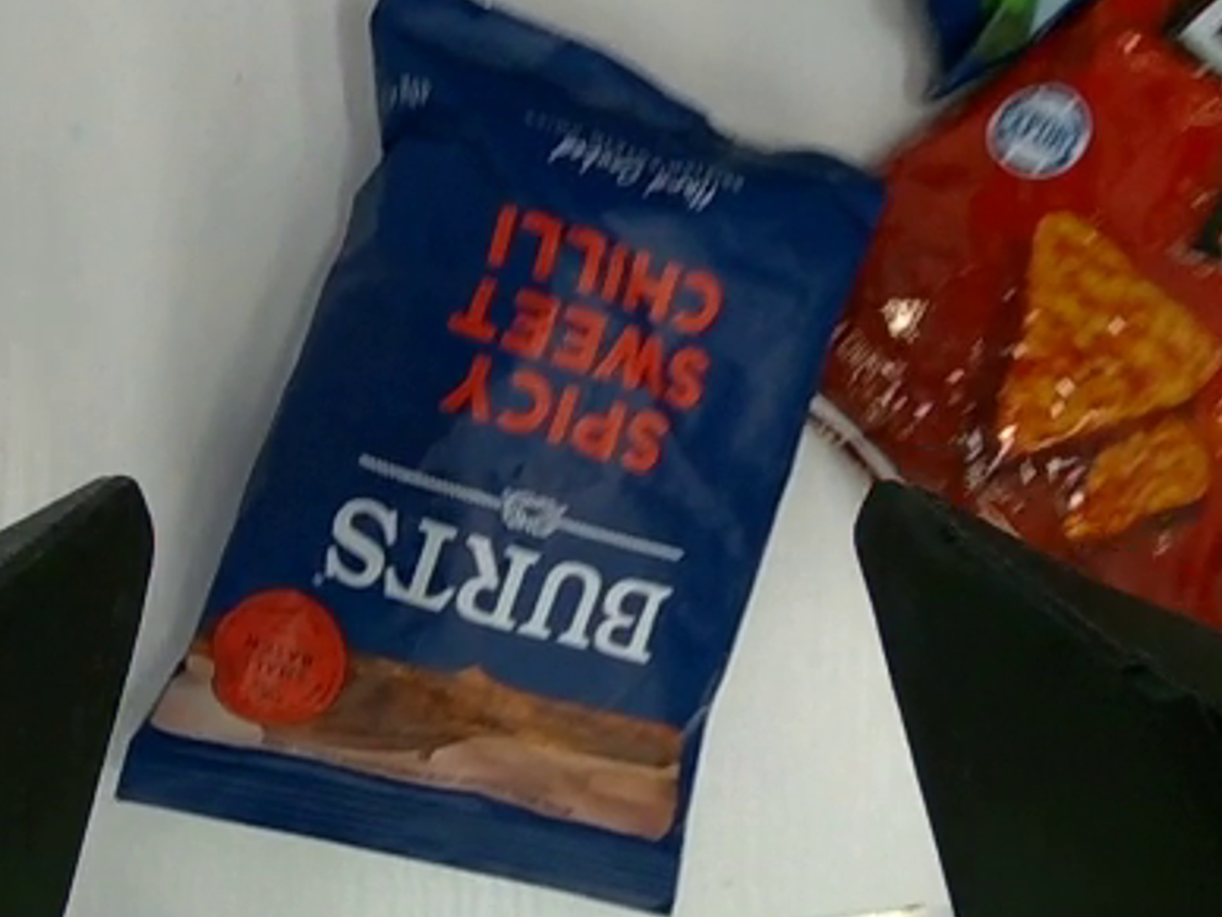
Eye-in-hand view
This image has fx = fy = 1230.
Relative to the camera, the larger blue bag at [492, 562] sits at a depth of 267 millimetres.
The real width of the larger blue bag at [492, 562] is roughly 117 millimetres.
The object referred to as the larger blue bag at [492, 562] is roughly 188 millimetres long.
